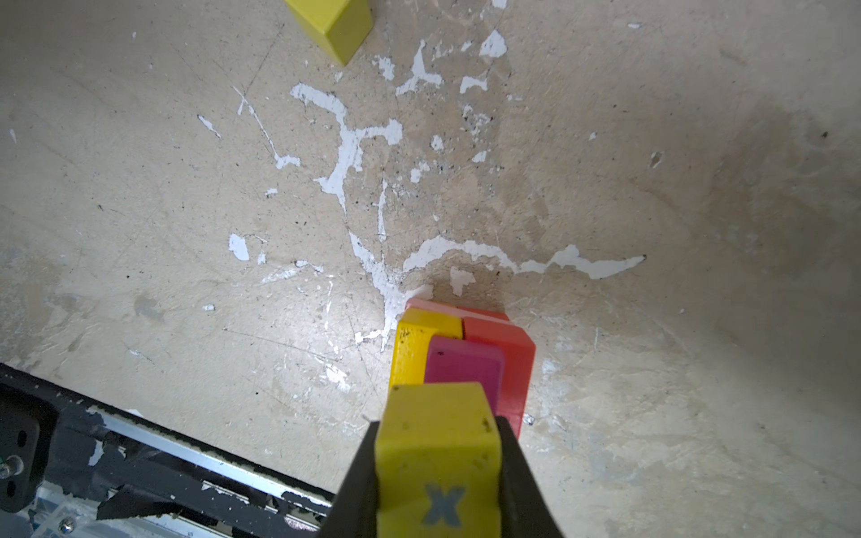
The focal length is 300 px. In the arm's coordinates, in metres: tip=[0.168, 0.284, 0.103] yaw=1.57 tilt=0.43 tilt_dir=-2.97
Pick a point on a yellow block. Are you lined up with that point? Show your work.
Yellow block: pixel (435, 465)
Spot straight below the gripper: (426, 441)
Error right in the image ≈ 0.004 m
Error up in the image ≈ 0.009 m, ignoring height (the point only appears below the landing spot because of the viewpoint)
Image right, in the arm's axes = (cos(yaw), sin(yaw)) = (cos(1.57), sin(1.57)) = (0.001, 1.000)
Image up, in the arm's axes = (-sin(yaw), cos(yaw)) = (-1.000, 0.001)
Move = error right · image right + error up · image up = 0.004 · (0.001, 1.000) + 0.009 · (-1.000, 0.001) = (-0.009, 0.004) m
Target = tip + move = (0.168, 0.284) + (-0.009, 0.004) = (0.159, 0.288) m
Distance to move = √((-0.009)² + 0.004²) = 0.010 m
Lined up (within 0.02 m)? 0.010 < 0.02, so yes
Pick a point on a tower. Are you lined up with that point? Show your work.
Tower: pixel (465, 363)
Spot straight below the gripper: (426, 441)
Error right in the image ≈ 0.013 m
Error up in the image ≈ 0.016 m
Image right, in the arm's axes = (cos(yaw), sin(yaw)) = (cos(1.57), sin(1.57)) = (0.001, 1.000)
Image up, in the arm's axes = (-sin(yaw), cos(yaw)) = (-1.000, 0.001)
Move = error right · image right + error up · image up = 0.013 · (0.001, 1.000) + 0.016 · (-1.000, 0.001) = (-0.016, 0.013) m
Target = tip + move = (0.168, 0.284) + (-0.016, 0.013) = (0.152, 0.297) m
Distance to move = √((-0.016)² + 0.013²) = 0.021 m
Lined up (within 0.02 m)? 0.021 ≥ 0.02, so no
